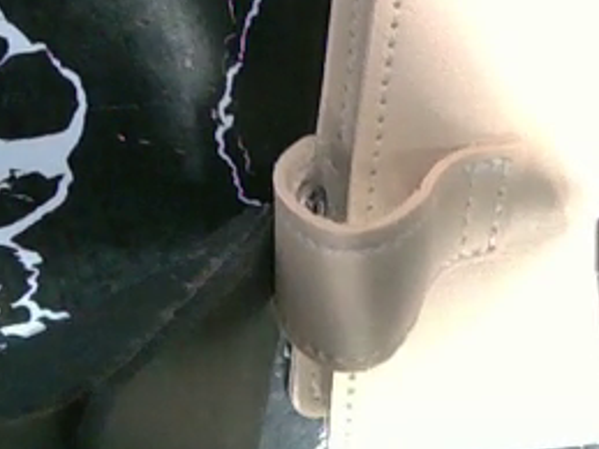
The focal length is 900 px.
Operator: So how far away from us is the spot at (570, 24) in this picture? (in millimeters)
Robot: Maybe 129 millimetres.
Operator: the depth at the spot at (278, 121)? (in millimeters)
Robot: I'd estimate 149 millimetres.
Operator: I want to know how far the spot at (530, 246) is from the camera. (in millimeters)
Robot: It's 150 millimetres away.
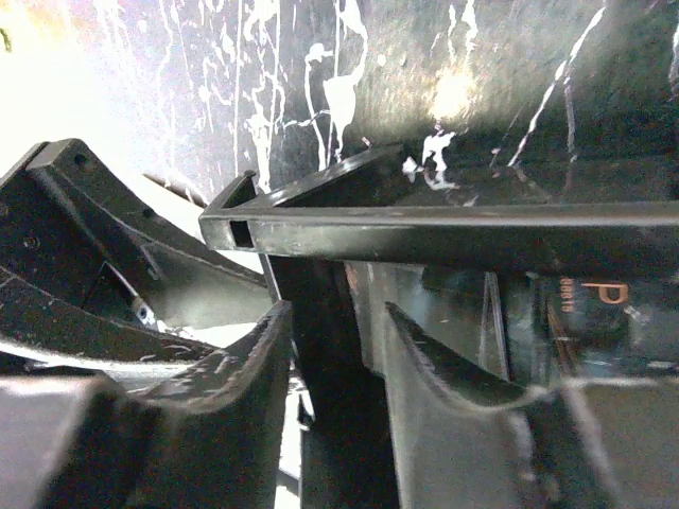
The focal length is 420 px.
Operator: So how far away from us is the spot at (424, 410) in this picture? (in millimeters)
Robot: Maybe 73 millimetres.
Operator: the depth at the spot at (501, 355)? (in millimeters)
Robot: I'd estimate 156 millimetres.
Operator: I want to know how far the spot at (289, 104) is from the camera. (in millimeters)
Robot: It's 174 millimetres away.
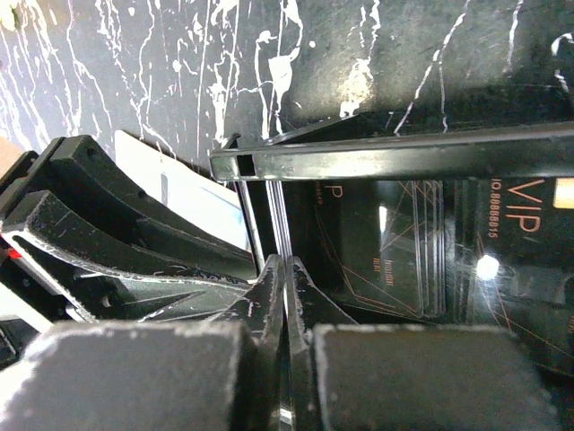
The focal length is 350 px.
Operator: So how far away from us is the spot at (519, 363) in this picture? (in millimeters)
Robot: Maybe 32 millimetres.
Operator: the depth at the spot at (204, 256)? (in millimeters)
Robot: I'd estimate 194 millimetres.
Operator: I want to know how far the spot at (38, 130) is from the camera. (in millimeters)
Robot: It's 364 millimetres away.
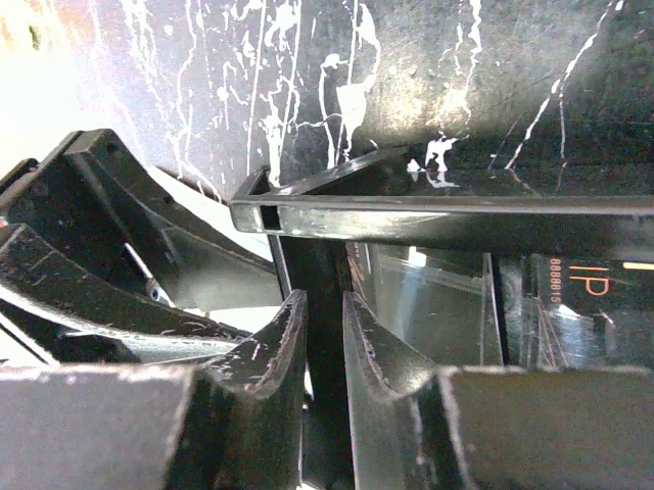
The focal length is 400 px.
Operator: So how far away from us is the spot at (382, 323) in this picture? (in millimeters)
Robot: Maybe 203 millimetres.
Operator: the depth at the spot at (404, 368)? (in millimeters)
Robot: I'd estimate 77 millimetres.
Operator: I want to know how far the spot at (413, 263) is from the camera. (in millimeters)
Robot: It's 179 millimetres away.
